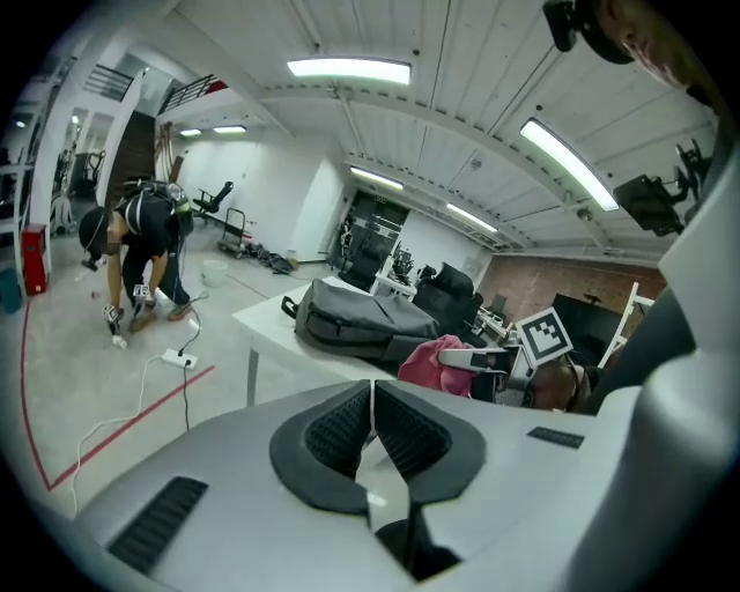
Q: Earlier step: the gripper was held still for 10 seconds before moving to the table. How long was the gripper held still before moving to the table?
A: It was held still for 10 seconds.
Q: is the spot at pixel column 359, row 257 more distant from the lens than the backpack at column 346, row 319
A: yep
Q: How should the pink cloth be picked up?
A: Pinch a fold gently and lift slowly.
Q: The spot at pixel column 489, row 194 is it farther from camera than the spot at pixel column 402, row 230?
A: nope
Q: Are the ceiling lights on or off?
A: The ceiling lights are on.
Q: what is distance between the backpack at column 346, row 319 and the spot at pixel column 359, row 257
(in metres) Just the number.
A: 3.02
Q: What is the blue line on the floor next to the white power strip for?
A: The line is red, not blue; its purpose isn't shown.
